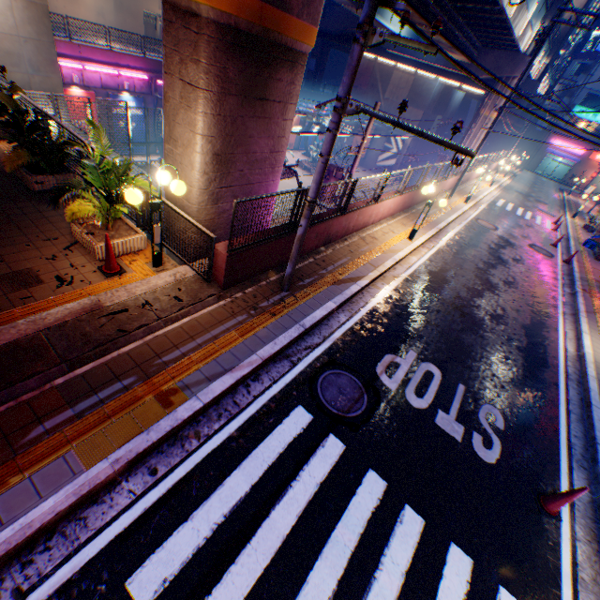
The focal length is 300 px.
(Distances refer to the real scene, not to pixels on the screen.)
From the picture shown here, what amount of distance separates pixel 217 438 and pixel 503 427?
5.94 m

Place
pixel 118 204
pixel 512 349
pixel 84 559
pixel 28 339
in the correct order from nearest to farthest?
pixel 84 559 → pixel 28 339 → pixel 118 204 → pixel 512 349

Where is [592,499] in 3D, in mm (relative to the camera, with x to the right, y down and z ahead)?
(5506, 3756, 5656)

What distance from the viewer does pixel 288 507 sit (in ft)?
13.9

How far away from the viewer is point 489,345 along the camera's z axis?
340 inches

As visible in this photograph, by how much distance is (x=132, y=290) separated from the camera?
19.5 feet

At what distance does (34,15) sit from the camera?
14.7 metres

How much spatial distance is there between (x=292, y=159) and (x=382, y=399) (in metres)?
38.6

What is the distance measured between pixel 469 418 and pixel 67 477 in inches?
275

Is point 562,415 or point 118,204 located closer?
point 118,204

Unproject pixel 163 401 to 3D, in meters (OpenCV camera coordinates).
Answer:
(-2.12, 1.58, 4.67)

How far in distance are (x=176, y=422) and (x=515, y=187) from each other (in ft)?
135

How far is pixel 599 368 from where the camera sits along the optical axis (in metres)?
8.86

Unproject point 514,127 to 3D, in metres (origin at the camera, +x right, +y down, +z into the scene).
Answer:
(33.78, -27.28, 47.31)

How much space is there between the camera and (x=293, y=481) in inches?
178

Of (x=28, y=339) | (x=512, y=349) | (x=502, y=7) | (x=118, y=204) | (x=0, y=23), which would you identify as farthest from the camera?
(x=502, y=7)

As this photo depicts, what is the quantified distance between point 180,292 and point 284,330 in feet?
7.70

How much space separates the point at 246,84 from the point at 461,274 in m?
9.97

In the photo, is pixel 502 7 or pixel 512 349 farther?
pixel 502 7

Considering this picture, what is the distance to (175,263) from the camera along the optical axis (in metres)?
6.99

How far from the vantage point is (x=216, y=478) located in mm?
4270

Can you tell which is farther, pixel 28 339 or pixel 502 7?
pixel 502 7

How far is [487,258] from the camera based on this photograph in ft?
45.9
